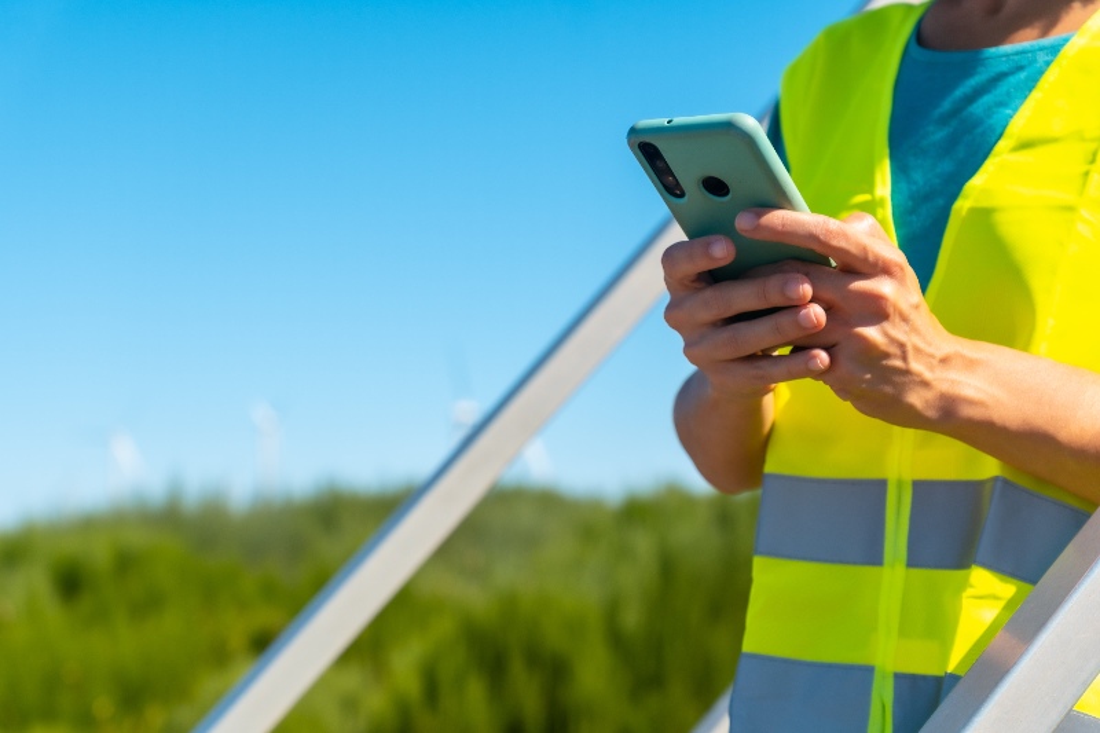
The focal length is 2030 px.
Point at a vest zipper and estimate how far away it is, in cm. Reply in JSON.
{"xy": [893, 578], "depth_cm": 122.1}
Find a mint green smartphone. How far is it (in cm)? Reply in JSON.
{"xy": [719, 182], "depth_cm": 114.3}
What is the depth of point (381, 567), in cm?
164.5
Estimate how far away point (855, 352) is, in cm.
114.4
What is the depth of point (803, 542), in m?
1.284
